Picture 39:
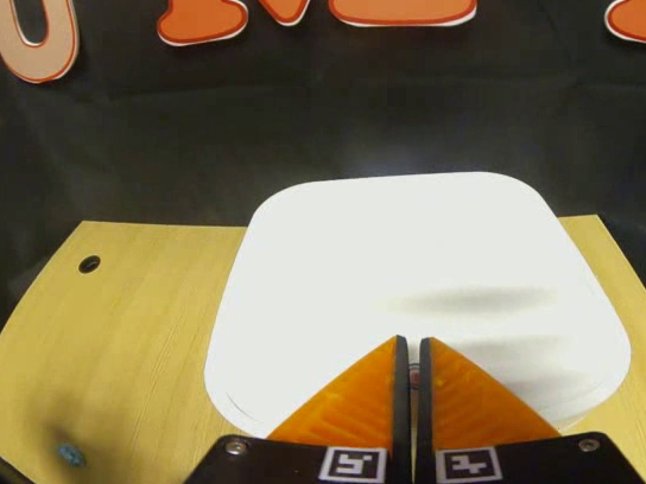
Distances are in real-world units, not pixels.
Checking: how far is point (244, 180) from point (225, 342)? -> around 40.6 cm
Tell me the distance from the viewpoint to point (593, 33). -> around 26.3 cm
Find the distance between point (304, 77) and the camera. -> around 38.8 cm
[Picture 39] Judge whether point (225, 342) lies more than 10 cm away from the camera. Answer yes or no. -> yes
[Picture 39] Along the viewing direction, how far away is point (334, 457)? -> around 7.5 cm
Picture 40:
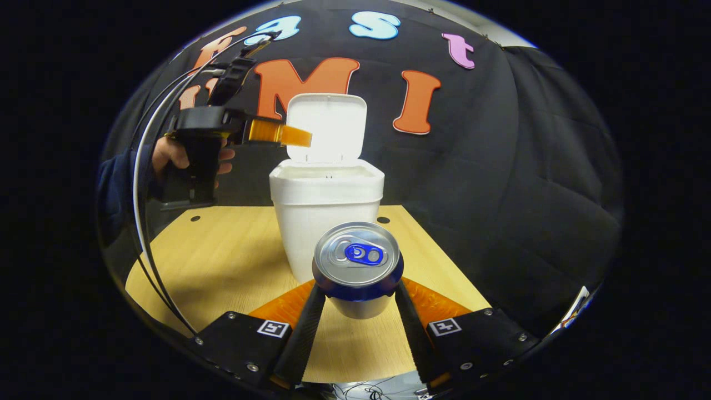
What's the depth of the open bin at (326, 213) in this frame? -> around 27.5 cm
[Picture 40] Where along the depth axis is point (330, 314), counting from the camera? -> around 29.9 cm
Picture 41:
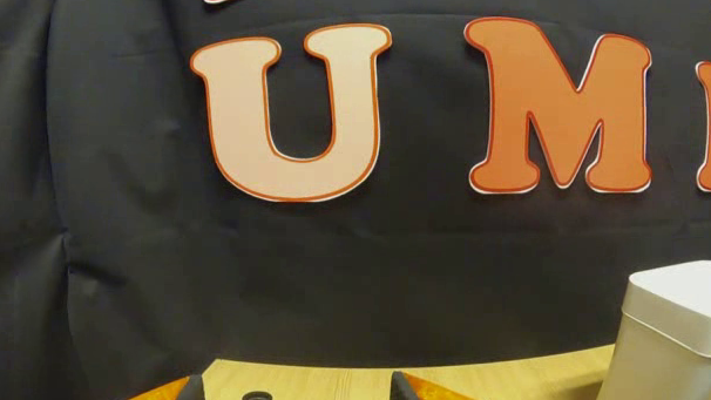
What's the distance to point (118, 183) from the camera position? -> around 63.6 cm
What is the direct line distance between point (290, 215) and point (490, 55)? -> around 46.3 cm
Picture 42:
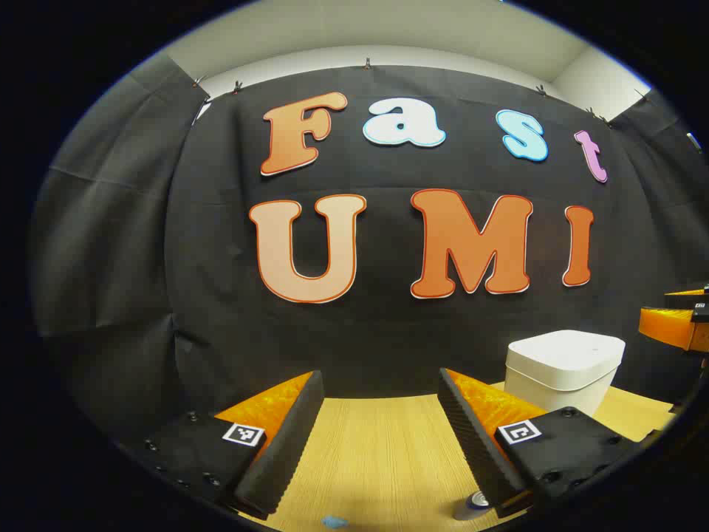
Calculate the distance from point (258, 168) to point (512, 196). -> around 80.9 cm
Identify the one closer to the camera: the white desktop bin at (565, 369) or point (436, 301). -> the white desktop bin at (565, 369)
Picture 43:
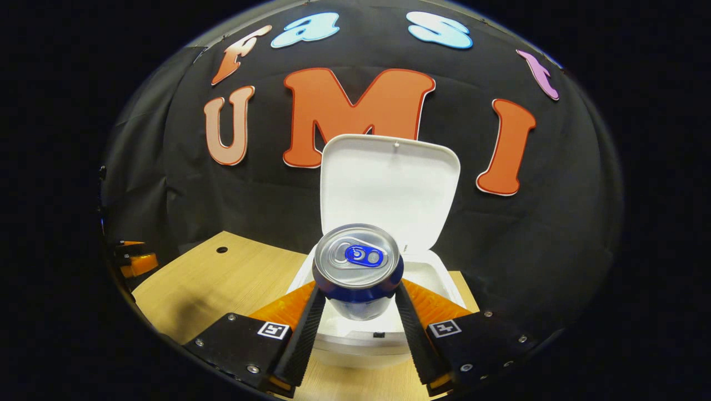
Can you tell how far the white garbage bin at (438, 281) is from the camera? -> around 20.5 cm
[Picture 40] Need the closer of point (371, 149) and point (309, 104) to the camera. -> point (309, 104)
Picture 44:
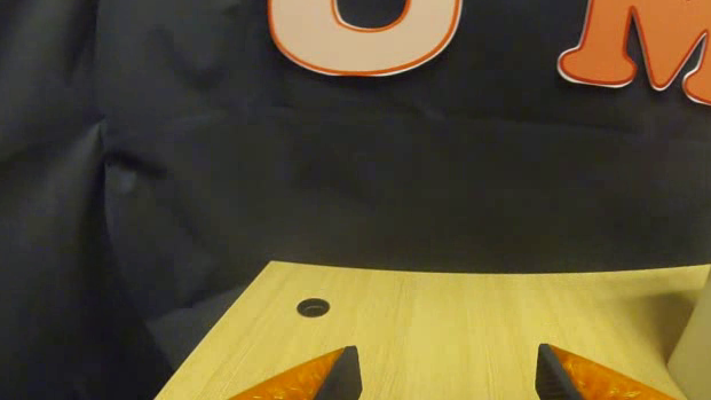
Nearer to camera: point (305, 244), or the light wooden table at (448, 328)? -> the light wooden table at (448, 328)
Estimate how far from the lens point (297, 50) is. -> around 49.7 cm
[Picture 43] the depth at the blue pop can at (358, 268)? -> around 10.0 cm
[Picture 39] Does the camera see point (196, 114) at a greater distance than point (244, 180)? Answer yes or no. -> no
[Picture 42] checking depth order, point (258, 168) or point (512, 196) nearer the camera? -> point (512, 196)
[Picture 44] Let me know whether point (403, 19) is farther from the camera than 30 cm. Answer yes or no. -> yes
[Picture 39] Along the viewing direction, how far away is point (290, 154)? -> around 49.7 cm
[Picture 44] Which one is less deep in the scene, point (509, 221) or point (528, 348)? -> point (528, 348)
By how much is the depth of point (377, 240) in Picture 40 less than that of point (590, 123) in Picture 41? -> 43.6 cm
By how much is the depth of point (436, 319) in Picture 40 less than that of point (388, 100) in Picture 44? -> 43.1 cm
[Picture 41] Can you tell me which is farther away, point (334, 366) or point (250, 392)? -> point (334, 366)
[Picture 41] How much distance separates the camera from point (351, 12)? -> around 57.9 cm
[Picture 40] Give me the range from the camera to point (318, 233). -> around 29.5 cm
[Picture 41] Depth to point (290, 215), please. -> around 63.9 cm
